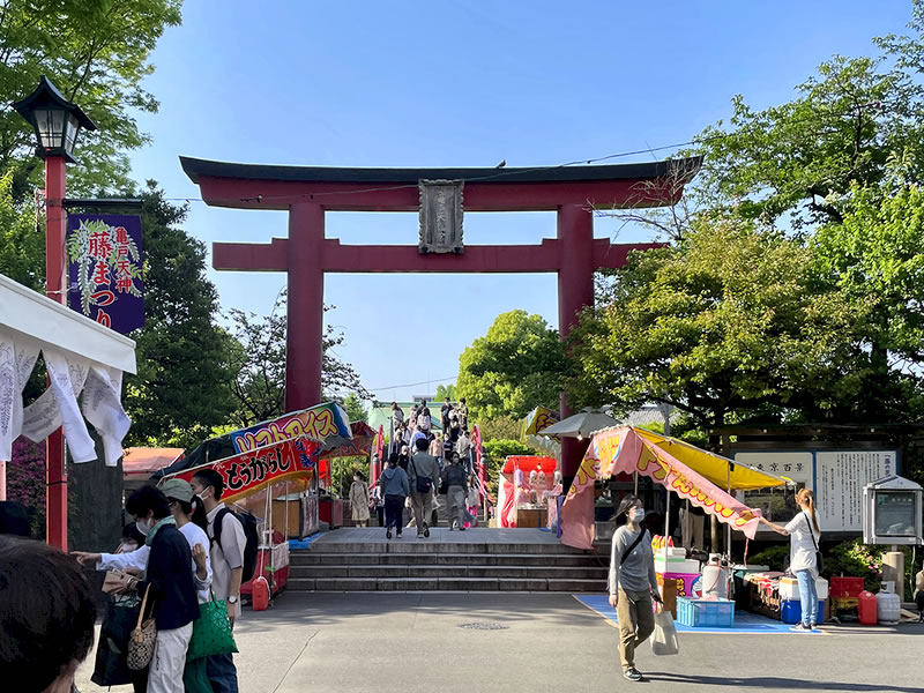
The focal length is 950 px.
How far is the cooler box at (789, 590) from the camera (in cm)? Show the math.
Opposite edges: (788, 576), (788, 600)
Physical size ≈ 31.6 cm
Size in pixels = 600 - 576 = 24 px
Depth = focal length × physical size / size in pixels = 950 × 31.6 / 24 = 1250.8 cm
